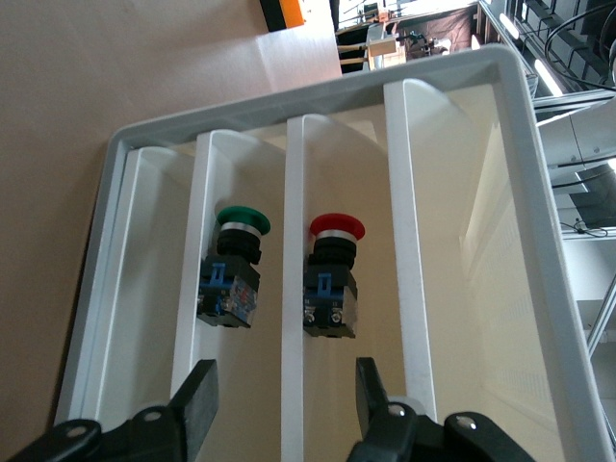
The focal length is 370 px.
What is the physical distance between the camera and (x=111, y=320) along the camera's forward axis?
247mm

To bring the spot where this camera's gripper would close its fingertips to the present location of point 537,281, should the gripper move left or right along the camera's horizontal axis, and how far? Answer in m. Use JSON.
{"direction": "right", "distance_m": 0.117}

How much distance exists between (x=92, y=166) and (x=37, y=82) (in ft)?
0.200

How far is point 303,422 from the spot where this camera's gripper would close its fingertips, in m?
0.048

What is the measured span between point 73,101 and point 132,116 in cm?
5.7

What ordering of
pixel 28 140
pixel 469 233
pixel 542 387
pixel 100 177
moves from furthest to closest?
1. pixel 469 233
2. pixel 100 177
3. pixel 28 140
4. pixel 542 387

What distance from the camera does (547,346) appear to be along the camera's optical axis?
0.545ft

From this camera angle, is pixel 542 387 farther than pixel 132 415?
No

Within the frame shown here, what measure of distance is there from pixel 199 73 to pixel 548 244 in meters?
0.391

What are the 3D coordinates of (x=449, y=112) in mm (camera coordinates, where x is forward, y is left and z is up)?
(240, -90, 79)

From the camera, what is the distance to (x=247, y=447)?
242mm

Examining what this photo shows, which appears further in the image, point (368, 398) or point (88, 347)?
point (88, 347)

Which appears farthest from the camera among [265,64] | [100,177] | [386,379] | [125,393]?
[265,64]

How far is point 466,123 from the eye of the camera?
25.1 centimetres

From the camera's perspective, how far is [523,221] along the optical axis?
189 mm

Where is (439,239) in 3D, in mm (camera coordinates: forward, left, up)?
(469, -162, -5)

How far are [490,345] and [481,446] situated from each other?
325 mm

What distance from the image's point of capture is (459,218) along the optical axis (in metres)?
0.412

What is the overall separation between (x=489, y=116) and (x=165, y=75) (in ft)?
0.967

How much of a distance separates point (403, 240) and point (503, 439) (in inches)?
4.09

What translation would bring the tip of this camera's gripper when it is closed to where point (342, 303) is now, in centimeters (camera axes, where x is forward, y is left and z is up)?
(5.9, -2.9, 2.1)

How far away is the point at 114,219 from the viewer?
0.894ft

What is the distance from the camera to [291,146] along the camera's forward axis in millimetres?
247

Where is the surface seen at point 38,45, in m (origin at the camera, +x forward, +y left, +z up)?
(0.239, 0.175, 0.122)

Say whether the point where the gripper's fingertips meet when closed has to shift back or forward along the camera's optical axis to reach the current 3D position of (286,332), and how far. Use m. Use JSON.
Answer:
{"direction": "forward", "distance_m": 0.045}

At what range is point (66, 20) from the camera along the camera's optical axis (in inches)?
10.24
